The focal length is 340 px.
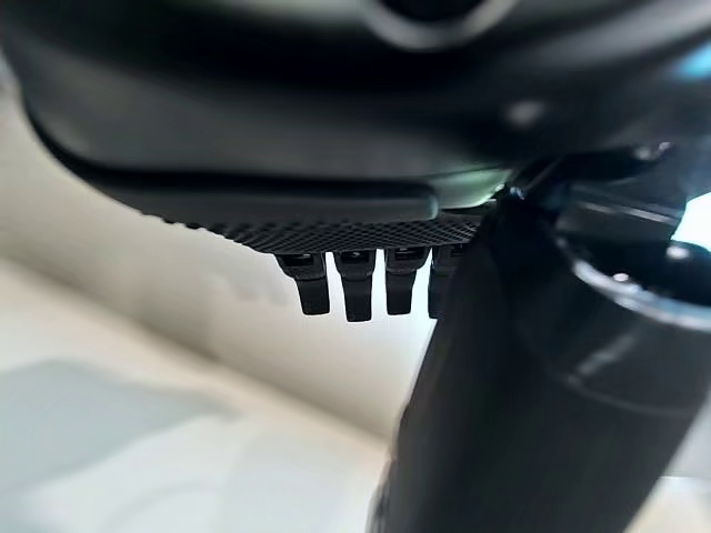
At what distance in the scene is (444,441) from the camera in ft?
0.21

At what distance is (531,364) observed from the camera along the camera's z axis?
50 millimetres

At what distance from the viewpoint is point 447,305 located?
6.8cm

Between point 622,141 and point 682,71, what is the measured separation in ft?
0.03

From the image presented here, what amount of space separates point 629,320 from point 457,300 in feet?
0.09

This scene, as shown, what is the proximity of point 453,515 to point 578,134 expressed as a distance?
0.07 meters

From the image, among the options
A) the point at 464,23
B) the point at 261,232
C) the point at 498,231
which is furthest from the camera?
the point at 261,232

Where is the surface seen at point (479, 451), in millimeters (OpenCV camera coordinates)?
(19, 30, 59)

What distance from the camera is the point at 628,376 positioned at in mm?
45

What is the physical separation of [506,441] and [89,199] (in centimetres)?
22.2

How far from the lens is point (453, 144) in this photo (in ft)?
0.16

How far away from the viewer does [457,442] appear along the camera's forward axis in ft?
0.20

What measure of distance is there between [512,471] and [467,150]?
52mm

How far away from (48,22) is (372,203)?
0.156 feet

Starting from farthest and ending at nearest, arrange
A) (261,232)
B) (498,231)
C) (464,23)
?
(261,232) > (498,231) > (464,23)

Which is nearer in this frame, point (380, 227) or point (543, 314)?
point (543, 314)

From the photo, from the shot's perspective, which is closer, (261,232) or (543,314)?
(543,314)

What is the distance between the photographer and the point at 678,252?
1.91 inches

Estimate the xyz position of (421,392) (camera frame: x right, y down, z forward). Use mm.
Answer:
(11, 25, 74)

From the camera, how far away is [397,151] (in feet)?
0.17

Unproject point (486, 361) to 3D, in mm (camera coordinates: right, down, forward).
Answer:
(19, 14, 57)

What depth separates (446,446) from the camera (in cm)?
6.5
